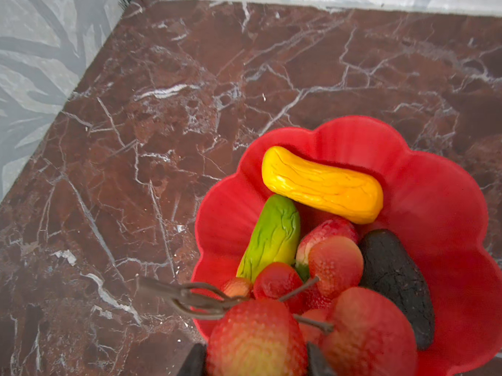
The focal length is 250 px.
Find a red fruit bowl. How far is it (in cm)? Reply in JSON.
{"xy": [435, 214], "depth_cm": 21.3}
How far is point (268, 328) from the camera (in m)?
0.08
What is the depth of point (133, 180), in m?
0.37
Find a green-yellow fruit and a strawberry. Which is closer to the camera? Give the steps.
Green-yellow fruit: at (274, 241), depth ≈ 23.6 cm
Strawberry: at (257, 353), depth ≈ 7.4 cm
Depths: 7.4 < 23.6
Answer: strawberry
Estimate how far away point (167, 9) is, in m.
0.48
